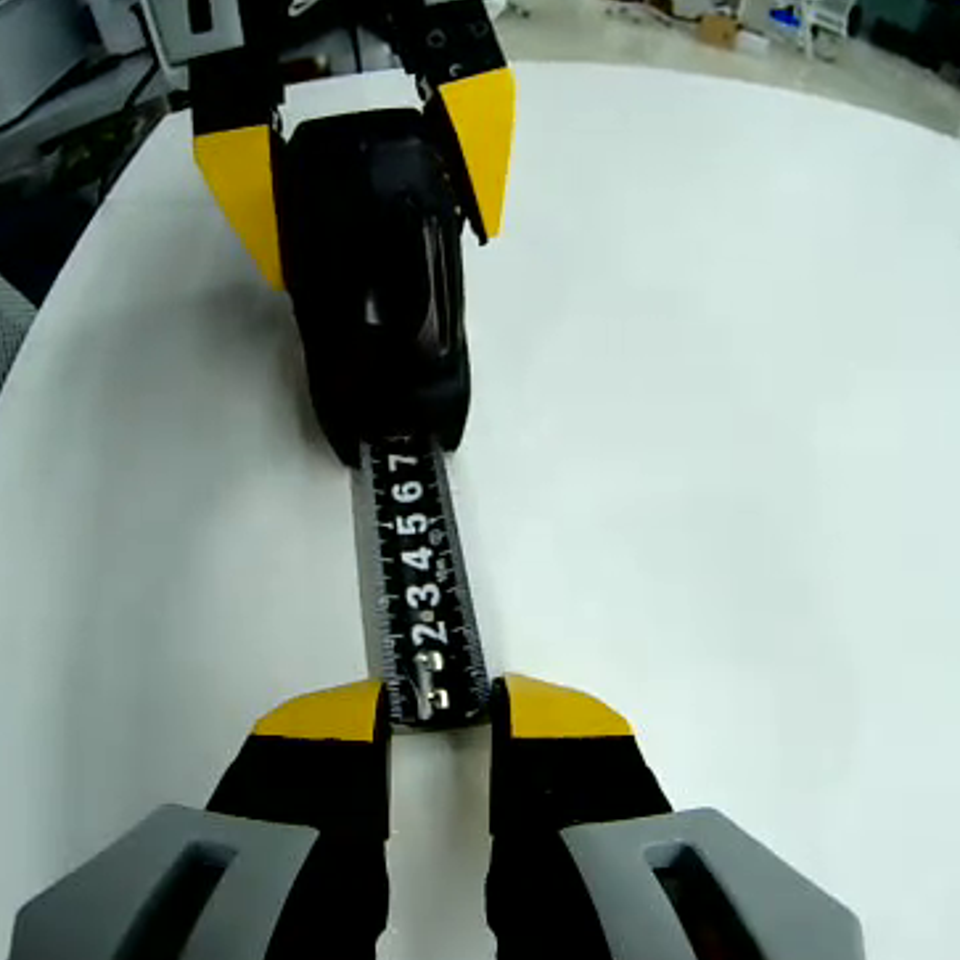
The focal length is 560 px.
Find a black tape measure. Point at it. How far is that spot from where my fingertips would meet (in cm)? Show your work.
Where the fingertips would meet: pixel (461, 659), depth ≈ 12.5 cm
Black tape measure: pixel (432, 670), depth ≈ 11.4 cm
Forward = object depth − fingertip depth = 11.4 − 12.5 = -1.1 cm
Right of the fingertips ≈ -0.7 cm
Down from the fingertips ≈ -0.3 cm
Straight-line distance = √(forward² + right² + down²) = √((-1.1)² + (-0.7)² + (-0.3)²) = 1.3 cm
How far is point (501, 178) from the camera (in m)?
0.146
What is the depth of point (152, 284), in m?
0.237
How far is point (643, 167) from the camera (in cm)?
28.5
